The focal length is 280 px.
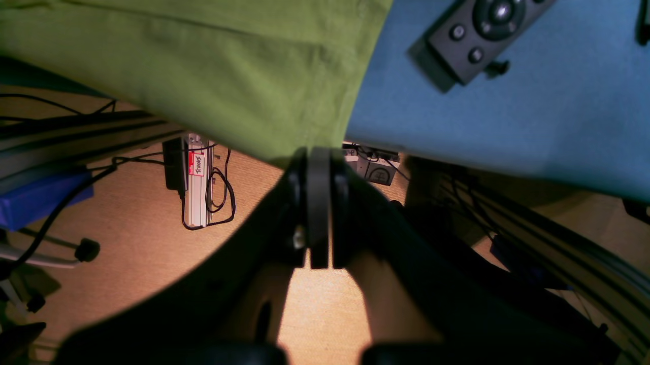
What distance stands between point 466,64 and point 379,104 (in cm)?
5.9

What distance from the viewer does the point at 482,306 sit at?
0.051 metres

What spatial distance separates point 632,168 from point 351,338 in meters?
1.192

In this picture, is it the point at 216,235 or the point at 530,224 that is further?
the point at 216,235

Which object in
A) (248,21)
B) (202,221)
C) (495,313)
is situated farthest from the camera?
(202,221)

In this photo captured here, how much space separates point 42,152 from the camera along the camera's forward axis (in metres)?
0.302

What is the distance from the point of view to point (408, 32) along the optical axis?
179 millimetres

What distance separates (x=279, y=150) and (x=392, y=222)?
13.7cm

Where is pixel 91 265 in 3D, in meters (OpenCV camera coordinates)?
(-0.876, 0.311, 1.032)

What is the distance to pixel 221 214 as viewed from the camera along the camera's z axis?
1.003m

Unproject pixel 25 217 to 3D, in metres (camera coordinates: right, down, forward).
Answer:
(-0.323, 0.037, 0.294)

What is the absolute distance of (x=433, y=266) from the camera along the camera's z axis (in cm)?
6.1

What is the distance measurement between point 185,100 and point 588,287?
1.766 feet

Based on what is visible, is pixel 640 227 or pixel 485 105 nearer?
pixel 485 105

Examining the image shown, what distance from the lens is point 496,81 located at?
0.615ft

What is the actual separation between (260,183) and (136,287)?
0.644m

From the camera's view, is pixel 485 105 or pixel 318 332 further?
pixel 318 332

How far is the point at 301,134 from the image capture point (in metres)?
0.196

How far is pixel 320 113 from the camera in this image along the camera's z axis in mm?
192

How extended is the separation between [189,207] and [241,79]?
85.4cm

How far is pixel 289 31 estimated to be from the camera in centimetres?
17.8

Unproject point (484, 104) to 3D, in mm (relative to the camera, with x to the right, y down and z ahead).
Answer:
(110, -55, 192)

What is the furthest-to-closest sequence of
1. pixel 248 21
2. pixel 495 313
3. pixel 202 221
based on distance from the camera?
pixel 202 221, pixel 248 21, pixel 495 313
